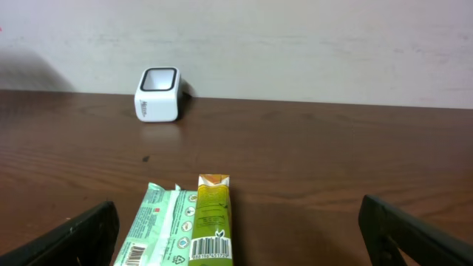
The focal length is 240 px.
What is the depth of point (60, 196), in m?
0.333
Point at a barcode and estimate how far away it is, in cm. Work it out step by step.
Pixel: (209, 247)
Opposite edges: (191, 248), (231, 247)
Apparent size = √((231 - 191)² + (248 - 247)²) = 40 px
Physical size ≈ 3.4 cm
Depth = focal length · physical size / apparent size = 240 · 3.4 / 40 = 20.4 cm
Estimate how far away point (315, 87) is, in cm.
58.0
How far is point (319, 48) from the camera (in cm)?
53.3
